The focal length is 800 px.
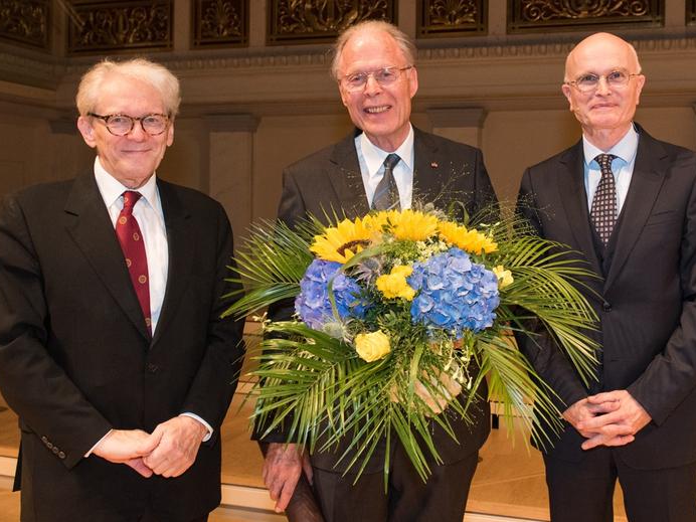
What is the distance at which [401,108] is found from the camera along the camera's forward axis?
2.13m

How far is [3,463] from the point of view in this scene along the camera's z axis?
426 centimetres

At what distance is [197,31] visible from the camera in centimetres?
908

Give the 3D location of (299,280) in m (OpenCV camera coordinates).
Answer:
(-0.11, 0.04, 1.75)

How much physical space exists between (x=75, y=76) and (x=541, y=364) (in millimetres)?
8647

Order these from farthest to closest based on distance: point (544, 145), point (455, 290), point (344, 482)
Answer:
point (544, 145)
point (344, 482)
point (455, 290)

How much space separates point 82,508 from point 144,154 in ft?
2.81

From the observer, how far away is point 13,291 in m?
1.85

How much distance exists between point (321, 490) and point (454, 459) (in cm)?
33

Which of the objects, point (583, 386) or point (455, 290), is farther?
point (583, 386)

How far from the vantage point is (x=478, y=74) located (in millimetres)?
8009

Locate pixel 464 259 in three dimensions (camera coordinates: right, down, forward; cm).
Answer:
(23, 0, 155)

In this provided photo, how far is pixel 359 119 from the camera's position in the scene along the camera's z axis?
215cm

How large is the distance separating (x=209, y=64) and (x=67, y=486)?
759 cm

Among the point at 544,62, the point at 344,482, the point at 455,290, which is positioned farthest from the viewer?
the point at 544,62

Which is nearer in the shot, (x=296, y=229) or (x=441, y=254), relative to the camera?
(x=441, y=254)

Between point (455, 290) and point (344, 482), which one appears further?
point (344, 482)

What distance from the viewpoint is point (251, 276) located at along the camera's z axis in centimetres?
187

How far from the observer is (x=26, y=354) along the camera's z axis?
1.83 m

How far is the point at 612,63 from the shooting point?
2.06m

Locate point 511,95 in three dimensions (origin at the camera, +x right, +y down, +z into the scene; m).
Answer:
(1.65, -1.67, 8.06)

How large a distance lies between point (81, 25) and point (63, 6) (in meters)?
0.38

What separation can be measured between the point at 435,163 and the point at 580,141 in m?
0.42
